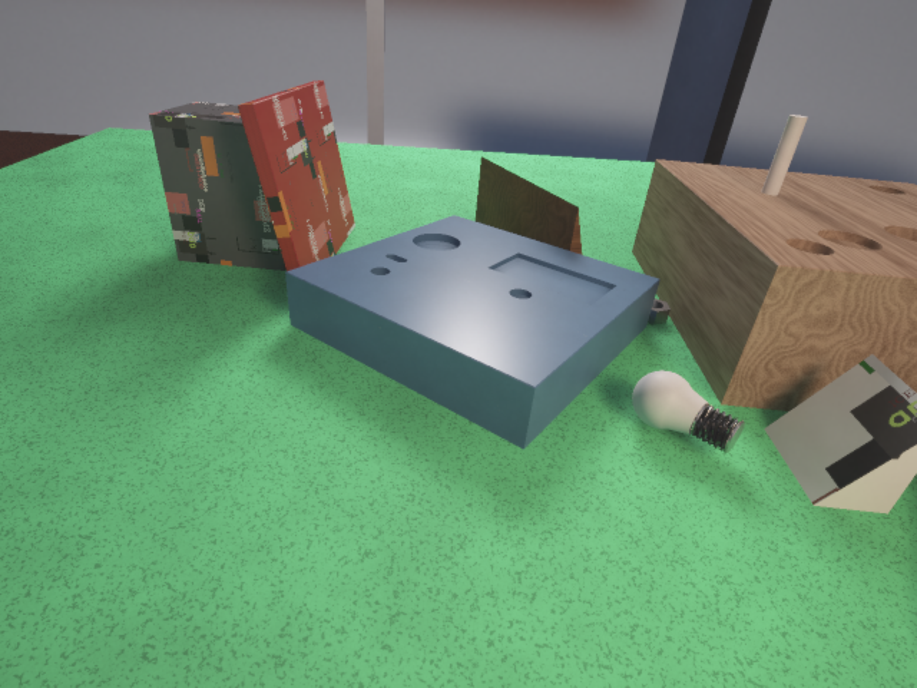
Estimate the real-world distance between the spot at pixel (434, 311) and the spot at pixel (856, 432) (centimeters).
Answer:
19
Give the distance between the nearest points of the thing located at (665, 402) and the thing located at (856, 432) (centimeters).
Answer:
3
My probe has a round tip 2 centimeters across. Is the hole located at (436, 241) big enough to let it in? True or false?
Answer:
true
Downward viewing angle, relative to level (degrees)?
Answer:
31
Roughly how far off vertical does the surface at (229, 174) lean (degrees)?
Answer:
0
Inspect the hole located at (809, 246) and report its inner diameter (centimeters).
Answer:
2
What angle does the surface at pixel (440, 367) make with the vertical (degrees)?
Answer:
0
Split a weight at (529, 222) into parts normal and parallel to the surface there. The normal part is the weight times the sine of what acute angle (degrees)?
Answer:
0
